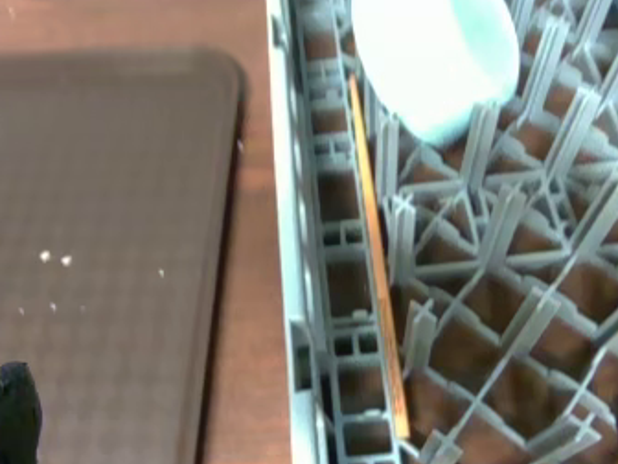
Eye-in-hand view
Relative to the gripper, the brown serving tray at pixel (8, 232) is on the left.
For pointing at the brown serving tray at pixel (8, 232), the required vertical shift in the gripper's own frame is down.
